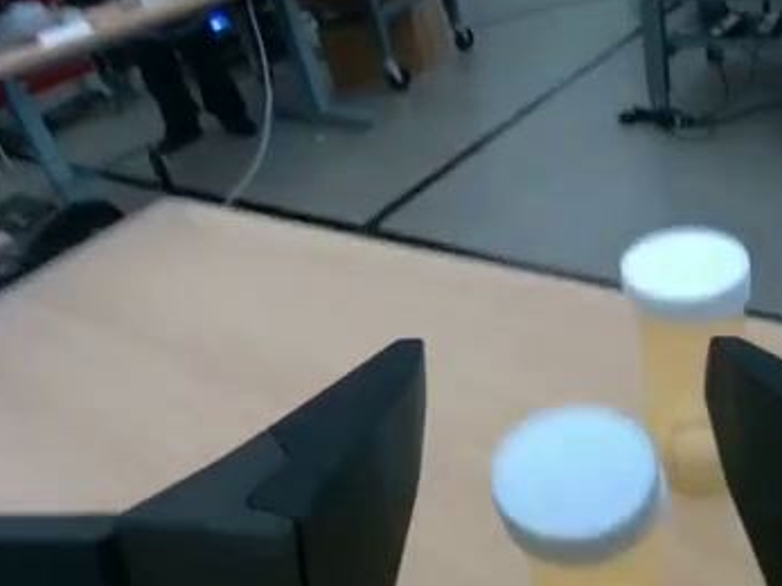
> If a horizontal line sweeps up the photo from its bottom edge, which would it touch first, the white-capped yellow bottle located at (683,267) or the white cap located at (573,465)?
the white cap
> If the white-capped yellow bottle located at (683,267) must end up exactly halfway across the photo, which way does it travel, left or right?
left
> Working up from the photo's lower edge, would the white cap located at (573,465) be met sooner than the white-capped yellow bottle located at (683,267)?
yes
